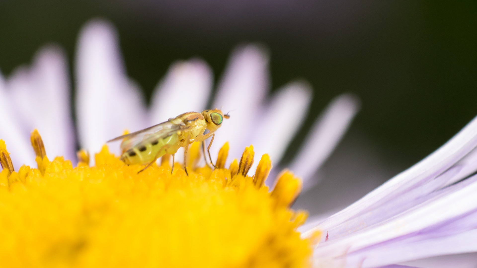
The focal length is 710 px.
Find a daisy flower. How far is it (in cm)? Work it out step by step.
Location: (203, 197)
Opposite edges: (0, 147), (474, 211)
Span in the image = sqrt((474 - 0)^2 + (211 - 147)^2) = 478 px
True span ≈ 1.5 cm
Depth = focal length * true span / span in the image = 710 * 1.5 / 478 = 2.2 cm
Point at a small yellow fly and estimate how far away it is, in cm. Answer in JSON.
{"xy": [170, 137], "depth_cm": 2.4}
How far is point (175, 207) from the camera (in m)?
0.02
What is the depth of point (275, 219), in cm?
2.2
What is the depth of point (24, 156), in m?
0.03
